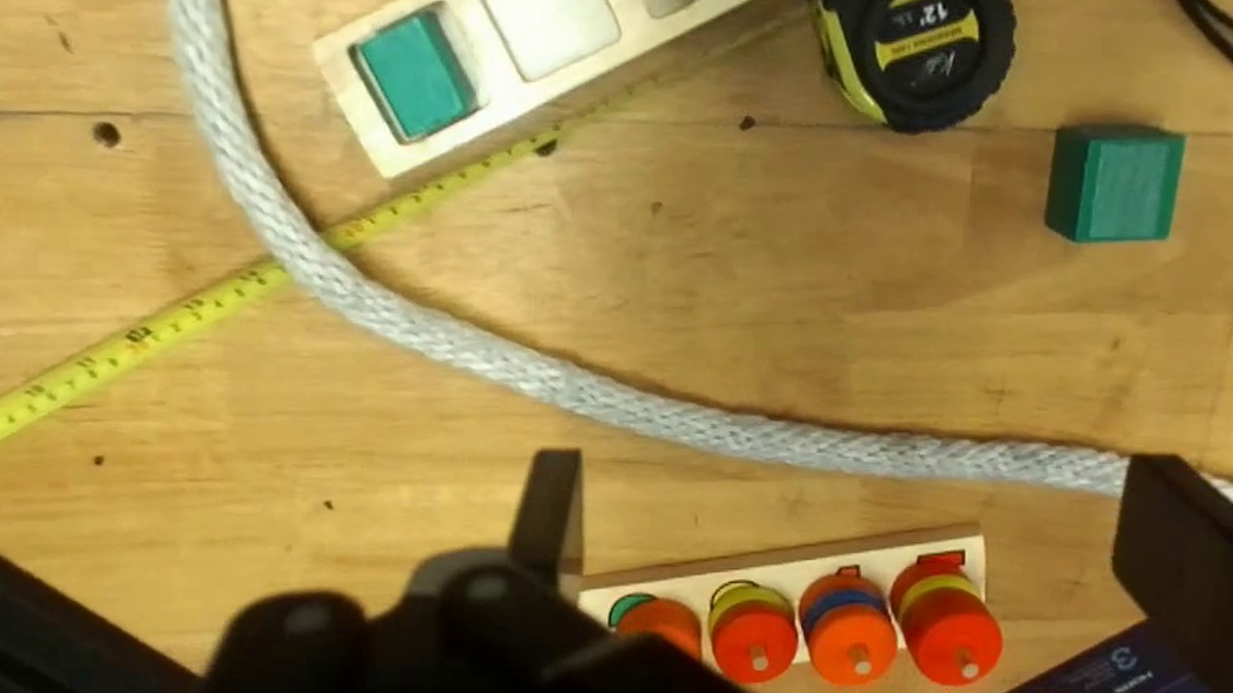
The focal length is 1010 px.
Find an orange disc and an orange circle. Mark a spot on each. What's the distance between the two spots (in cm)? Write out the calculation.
Orange disc: at (952, 631), depth ≈ 41.0 cm
Orange circle: at (855, 645), depth ≈ 41.9 cm
Gap across the image ≈ 3.9 cm
Depth gap = 41.9 - 41.0 = 0.9 cm
Total distance = √(gap across the image² + depth gap²) = √(3.9² + 0.9²) = 4.0 cm
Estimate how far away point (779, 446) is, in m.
0.42
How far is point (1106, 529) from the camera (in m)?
0.46
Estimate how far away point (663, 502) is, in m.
0.44
